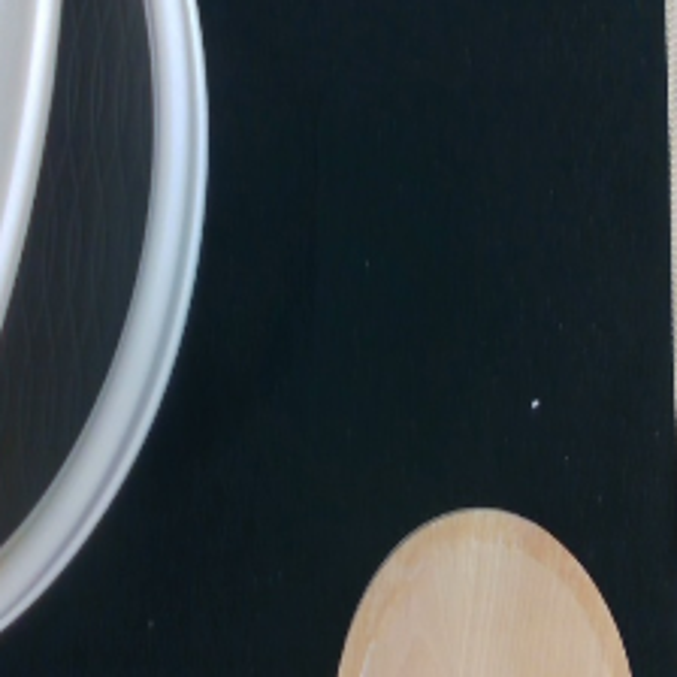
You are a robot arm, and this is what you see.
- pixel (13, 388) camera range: 31 centimeters
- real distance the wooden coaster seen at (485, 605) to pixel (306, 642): 8 centimeters
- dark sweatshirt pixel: dark sweatshirt not found
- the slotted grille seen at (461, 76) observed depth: not in this picture
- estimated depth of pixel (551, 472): 31 centimeters
